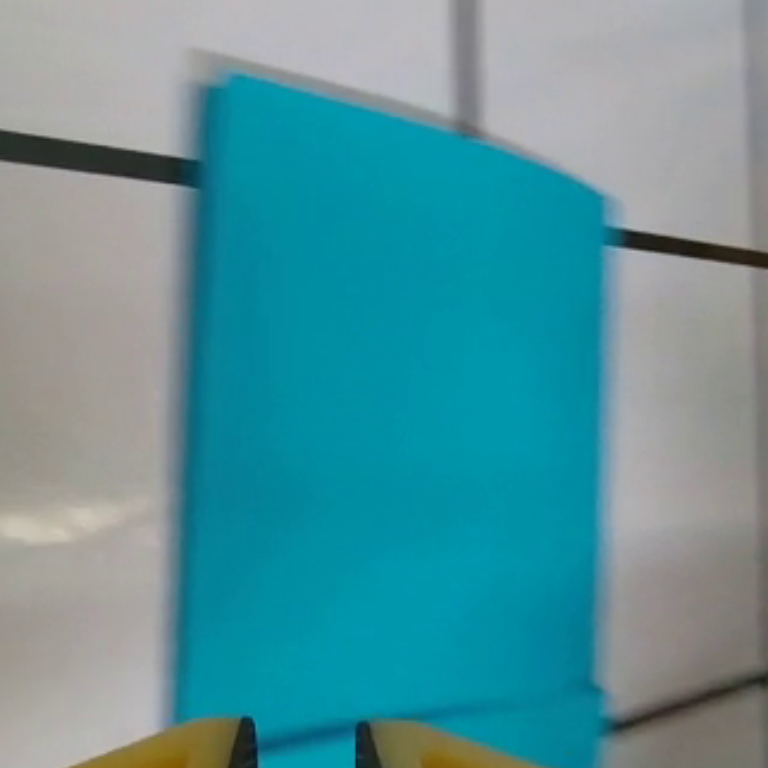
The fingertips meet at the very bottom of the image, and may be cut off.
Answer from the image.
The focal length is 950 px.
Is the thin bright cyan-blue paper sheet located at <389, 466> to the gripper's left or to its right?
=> right
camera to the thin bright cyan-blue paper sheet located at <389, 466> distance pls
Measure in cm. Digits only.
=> 16
